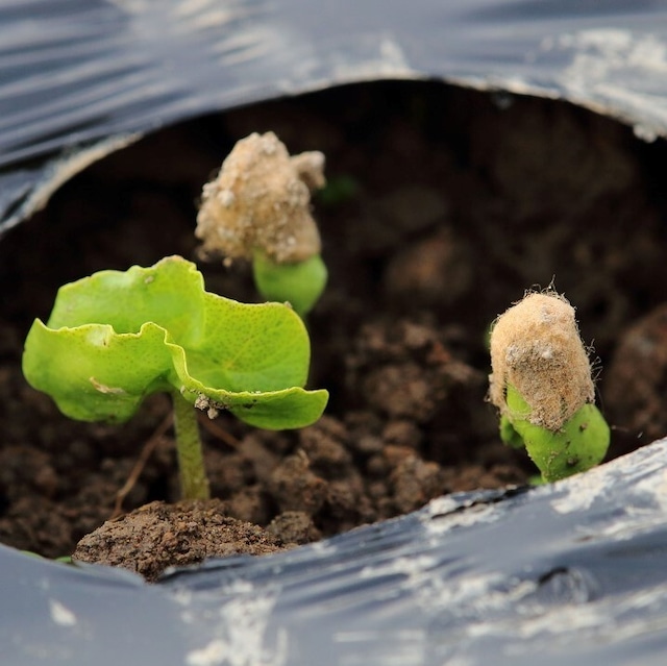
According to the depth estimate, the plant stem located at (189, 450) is 171 mm from the camera.
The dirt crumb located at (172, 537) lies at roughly 152 mm from the camera.
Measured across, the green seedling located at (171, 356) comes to 32 mm.
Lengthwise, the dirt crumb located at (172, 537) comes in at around 20 mm.
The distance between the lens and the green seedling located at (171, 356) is 156 mm.
